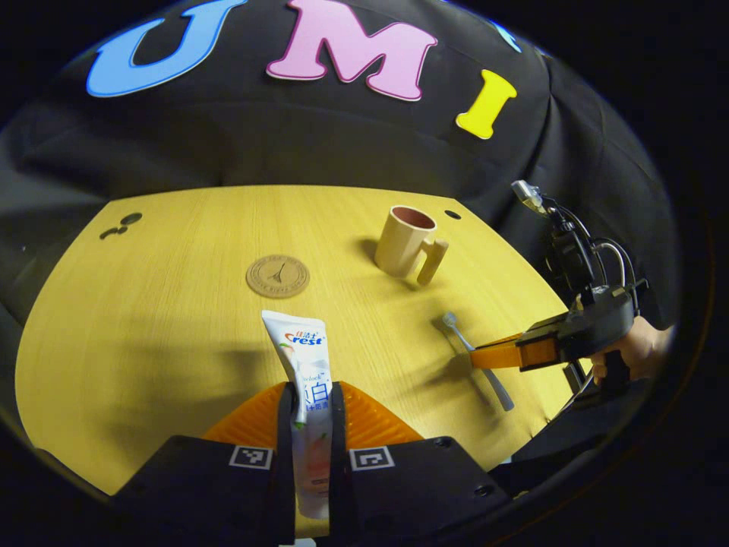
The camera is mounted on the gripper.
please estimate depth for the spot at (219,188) 458 mm
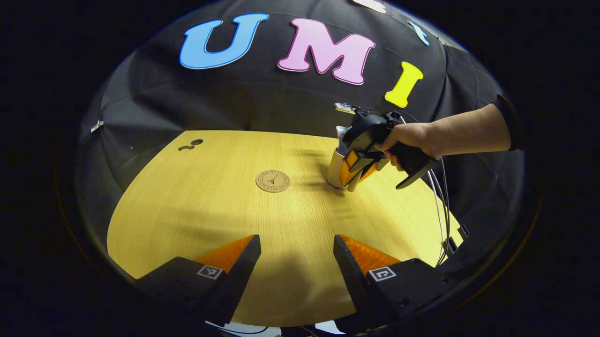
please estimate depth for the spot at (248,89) 442 mm
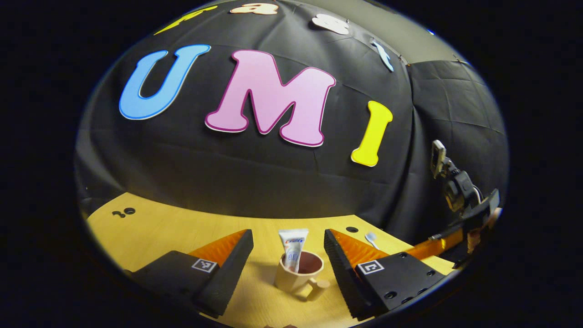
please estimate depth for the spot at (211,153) 352 mm
